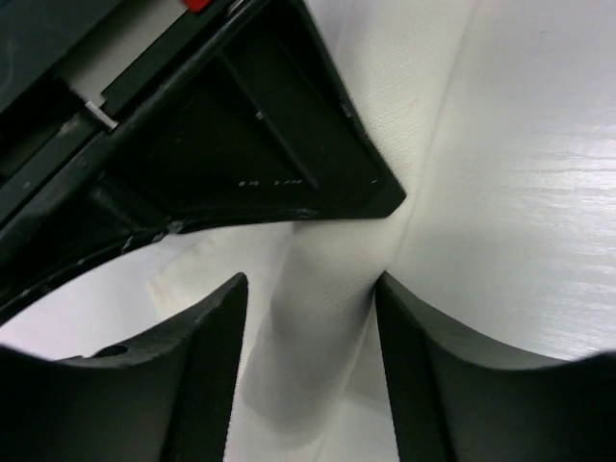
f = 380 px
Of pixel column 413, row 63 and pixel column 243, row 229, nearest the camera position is pixel column 413, row 63.
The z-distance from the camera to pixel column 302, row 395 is 16.2 cm.
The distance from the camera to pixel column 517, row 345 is 13.0 cm.
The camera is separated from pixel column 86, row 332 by 24.8 cm.
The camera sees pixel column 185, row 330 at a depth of 9.0 cm.
